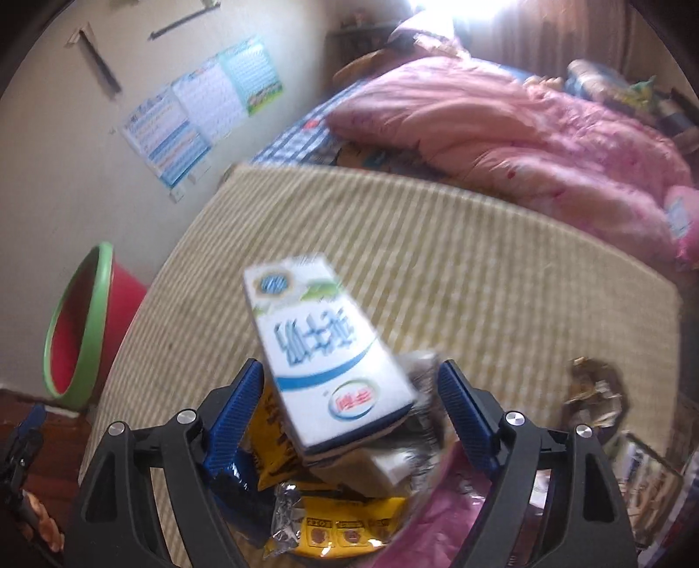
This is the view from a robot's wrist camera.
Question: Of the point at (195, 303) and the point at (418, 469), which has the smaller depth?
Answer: the point at (418, 469)

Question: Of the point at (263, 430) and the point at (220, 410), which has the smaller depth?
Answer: the point at (220, 410)

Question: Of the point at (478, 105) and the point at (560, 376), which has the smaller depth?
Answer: the point at (560, 376)

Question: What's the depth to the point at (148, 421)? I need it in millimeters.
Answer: 167 mm

